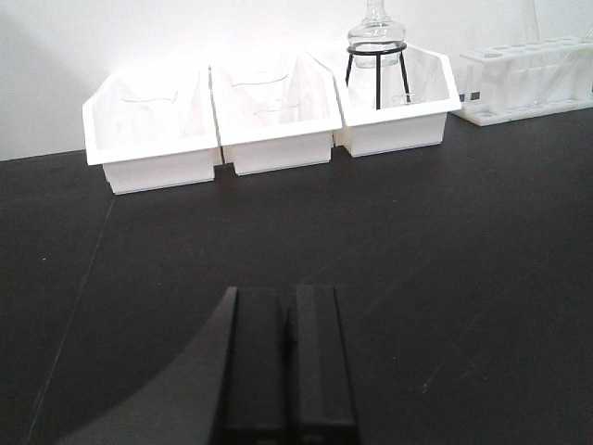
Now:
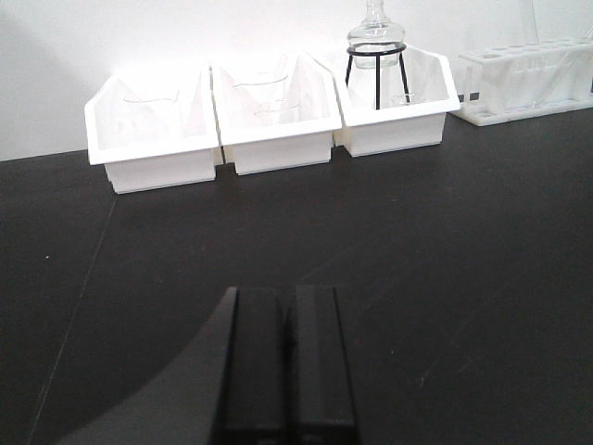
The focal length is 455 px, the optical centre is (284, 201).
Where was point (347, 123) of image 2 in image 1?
[348, 123]
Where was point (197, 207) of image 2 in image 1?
[196, 207]
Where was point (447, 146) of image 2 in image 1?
[448, 147]
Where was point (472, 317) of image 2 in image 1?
[474, 320]
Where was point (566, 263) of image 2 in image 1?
[569, 265]
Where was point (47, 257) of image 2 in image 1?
[44, 259]
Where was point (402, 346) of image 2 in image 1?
[404, 349]
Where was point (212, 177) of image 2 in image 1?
[211, 177]
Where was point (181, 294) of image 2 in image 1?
[180, 296]
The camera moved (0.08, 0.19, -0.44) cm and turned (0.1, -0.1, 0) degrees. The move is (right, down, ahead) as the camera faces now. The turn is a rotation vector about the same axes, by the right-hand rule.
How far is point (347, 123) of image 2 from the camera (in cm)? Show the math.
In image 1: (348, 123)
Lens distortion: small
With the camera's turn undone = (348, 123) rotated by (-0.1, 0.1, 0) degrees = (349, 124)
Shift in x = 349 - 347 = 2 px, too small to triangulate
Depth ≈ 58.2 cm
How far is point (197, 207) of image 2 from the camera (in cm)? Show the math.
In image 1: (196, 207)
Lens distortion: small
With the camera's turn undone = (196, 207) rotated by (-0.1, 0.1, 0) degrees = (197, 208)
Shift in y = 208 - 207 = 1 px, too small to triangulate
Depth ≈ 54.1 cm
